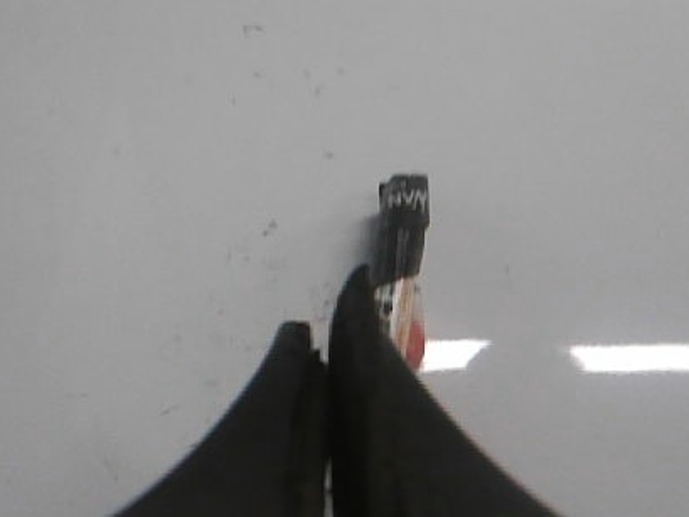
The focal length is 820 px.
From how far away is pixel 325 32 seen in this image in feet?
1.220

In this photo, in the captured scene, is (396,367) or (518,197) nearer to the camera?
(396,367)

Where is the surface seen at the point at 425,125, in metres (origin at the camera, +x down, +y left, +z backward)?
(-0.059, -0.036, -0.364)

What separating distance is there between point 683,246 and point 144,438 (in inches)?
9.38

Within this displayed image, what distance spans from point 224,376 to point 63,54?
0.541ft

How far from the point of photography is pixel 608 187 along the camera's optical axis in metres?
0.358

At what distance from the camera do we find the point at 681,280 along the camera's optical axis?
0.350m

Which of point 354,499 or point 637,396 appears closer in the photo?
point 354,499

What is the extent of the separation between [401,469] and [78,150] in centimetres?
31.7

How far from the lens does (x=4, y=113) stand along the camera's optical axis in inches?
14.54

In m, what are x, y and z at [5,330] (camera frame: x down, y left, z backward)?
(0.030, 0.143, -0.354)

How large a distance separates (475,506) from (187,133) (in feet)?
1.021

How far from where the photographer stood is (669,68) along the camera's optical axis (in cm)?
36.5

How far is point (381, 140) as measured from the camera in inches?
14.32

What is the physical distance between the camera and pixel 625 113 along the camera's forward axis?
0.362m

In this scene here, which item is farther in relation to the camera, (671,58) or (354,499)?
(671,58)

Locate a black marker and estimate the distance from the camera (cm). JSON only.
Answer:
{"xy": [401, 236], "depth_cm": 32.8}

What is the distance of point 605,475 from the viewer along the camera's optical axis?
1.111 ft
